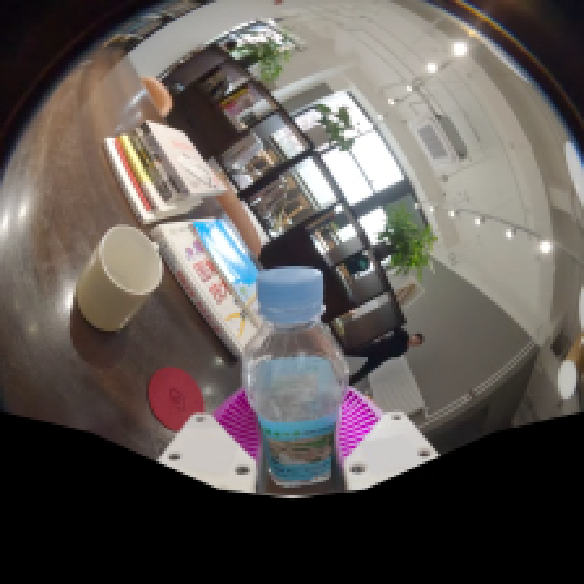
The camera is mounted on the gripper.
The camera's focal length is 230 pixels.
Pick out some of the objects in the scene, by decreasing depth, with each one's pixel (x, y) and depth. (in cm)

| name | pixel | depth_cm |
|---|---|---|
| white air conditioner | [436, 136] | 222.1 |
| green potted plant | [410, 246] | 151.4 |
| green potted plant | [337, 126] | 135.0 |
| dark wooden bookshelf | [194, 110] | 110.9 |
| white book | [191, 173] | 39.3 |
| white book | [183, 254] | 35.2 |
| red round coaster | [173, 394] | 23.5 |
| cream mug | [123, 269] | 21.0 |

